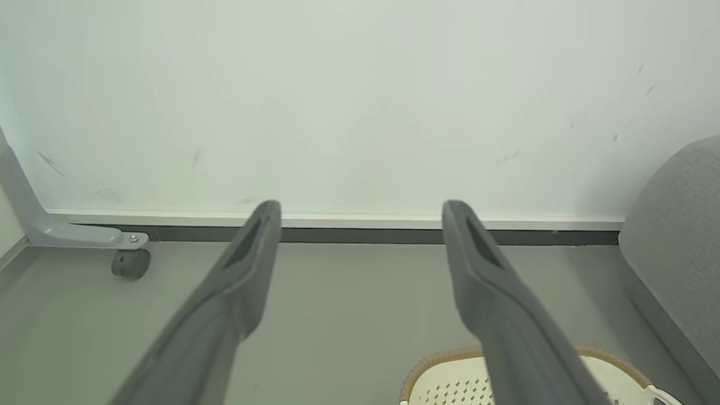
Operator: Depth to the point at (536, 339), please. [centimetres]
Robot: 7.5 cm.
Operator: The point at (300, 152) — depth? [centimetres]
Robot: 72.9 cm.
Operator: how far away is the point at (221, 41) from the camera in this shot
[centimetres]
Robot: 62.4 cm.
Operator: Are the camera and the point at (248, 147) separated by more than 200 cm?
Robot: No.
